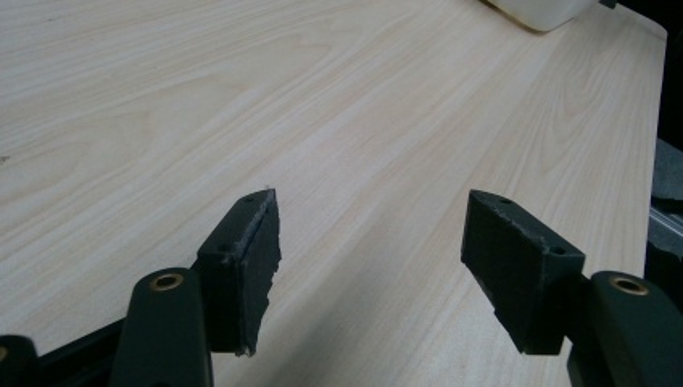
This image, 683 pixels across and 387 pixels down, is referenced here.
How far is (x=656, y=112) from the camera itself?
1.024 feet

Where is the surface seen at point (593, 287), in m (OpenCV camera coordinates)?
(0.047, 0.018, 0.065)

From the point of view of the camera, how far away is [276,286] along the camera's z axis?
141 mm

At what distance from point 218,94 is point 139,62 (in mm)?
48

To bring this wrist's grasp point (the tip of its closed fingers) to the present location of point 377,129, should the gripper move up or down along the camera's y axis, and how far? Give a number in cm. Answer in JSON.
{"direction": "up", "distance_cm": 4.6}

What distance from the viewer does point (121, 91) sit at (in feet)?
0.591

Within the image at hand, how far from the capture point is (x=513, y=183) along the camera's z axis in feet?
0.690

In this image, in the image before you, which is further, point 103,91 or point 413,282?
point 103,91

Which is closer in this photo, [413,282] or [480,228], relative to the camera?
[480,228]

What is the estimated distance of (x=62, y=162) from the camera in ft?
0.491

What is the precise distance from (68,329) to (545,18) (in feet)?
1.395

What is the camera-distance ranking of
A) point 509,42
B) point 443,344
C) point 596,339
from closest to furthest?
1. point 596,339
2. point 443,344
3. point 509,42

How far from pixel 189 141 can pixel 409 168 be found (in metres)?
0.117

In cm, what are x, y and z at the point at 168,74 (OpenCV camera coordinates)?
(-9.7, -6.7, 19.5)

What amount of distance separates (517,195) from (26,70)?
0.270 m

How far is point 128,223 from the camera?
0.141 meters

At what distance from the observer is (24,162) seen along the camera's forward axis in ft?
0.478

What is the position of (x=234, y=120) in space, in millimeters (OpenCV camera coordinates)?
(-57, -39, 187)

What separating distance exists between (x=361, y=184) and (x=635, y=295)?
0.424 feet

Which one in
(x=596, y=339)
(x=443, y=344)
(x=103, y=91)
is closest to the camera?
(x=596, y=339)

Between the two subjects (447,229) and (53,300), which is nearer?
(53,300)

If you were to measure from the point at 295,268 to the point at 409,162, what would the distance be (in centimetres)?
9.3

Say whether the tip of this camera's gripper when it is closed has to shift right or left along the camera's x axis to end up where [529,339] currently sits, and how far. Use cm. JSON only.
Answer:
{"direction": "right", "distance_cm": 3.1}

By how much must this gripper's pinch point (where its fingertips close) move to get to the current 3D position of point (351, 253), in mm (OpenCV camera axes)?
(-5, 20, 44)

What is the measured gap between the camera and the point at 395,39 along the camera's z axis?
0.276m

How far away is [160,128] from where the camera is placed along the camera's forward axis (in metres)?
0.172

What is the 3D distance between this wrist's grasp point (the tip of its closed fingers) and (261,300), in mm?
46
